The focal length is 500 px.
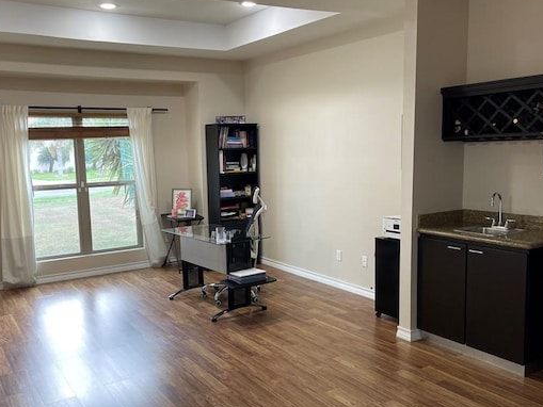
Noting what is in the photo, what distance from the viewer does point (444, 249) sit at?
379 cm

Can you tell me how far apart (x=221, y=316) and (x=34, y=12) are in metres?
3.48

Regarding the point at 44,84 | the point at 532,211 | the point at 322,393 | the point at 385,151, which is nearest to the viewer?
the point at 322,393

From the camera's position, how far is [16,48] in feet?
17.2

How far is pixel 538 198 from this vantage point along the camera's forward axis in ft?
12.4

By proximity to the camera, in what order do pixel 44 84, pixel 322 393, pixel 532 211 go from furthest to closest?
1. pixel 44 84
2. pixel 532 211
3. pixel 322 393

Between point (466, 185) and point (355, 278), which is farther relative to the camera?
point (355, 278)

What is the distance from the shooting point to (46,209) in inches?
238

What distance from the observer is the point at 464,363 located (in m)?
3.61

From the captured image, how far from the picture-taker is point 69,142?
6135 mm

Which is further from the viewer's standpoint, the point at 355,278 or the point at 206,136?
the point at 206,136

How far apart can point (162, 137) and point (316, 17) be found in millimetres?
2967

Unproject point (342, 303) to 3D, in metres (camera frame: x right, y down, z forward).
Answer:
(0.72, 1.01, 5.05)

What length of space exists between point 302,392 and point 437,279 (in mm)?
1407

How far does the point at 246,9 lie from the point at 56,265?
382 centimetres

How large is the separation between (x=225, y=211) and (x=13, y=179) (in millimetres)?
2595

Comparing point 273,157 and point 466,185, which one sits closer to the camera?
point 466,185

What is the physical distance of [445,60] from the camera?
4006mm

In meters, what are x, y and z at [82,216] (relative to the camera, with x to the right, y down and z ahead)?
(-2.43, 0.17, 6.28)

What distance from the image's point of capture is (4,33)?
186 inches

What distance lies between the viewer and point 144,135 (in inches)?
257

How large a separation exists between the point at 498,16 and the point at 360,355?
2.79m

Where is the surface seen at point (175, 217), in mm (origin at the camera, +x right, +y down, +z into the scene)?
(-1267, 191, 6488)
